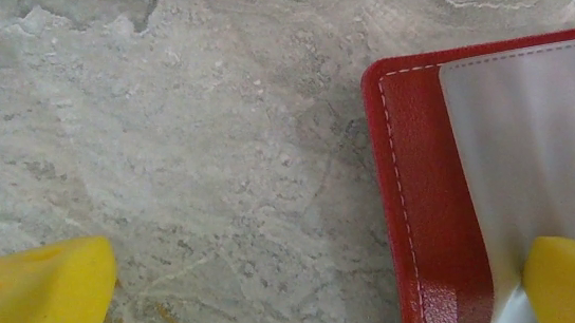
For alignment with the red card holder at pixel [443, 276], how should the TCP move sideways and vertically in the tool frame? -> The sideways and vertical offset from the gripper's axis to the red card holder is 0.028 m to the right and 0.003 m down.
